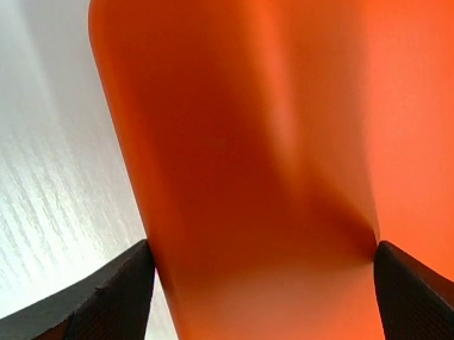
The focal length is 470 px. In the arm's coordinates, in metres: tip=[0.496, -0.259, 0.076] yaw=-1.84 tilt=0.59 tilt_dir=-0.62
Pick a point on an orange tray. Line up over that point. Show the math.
Orange tray: at (330, 81)
Going straight down, the gripper lands at: (264, 254)
Offset right in the image ≈ 0.016 m
Offset up in the image ≈ 0.054 m
Image right, in the arm's axes = (cos(yaw), sin(yaw)) = (cos(-1.84), sin(-1.84)) = (-0.266, -0.964)
Image up, in the arm's axes = (-sin(yaw), cos(yaw)) = (0.964, -0.266)
Move = offset right × image right + offset up × image up = 0.016 × (-0.266, -0.964) + 0.054 × (0.964, -0.266) = (0.048, -0.030) m
New position = tip + move = (0.496, -0.259) + (0.048, -0.030) = (0.544, -0.289) m
Length of the move = √(0.048² + (-0.030)²) = 0.057 m
Lined up already (within 0.02 m)? 0.057 ≥ 0.02, so no
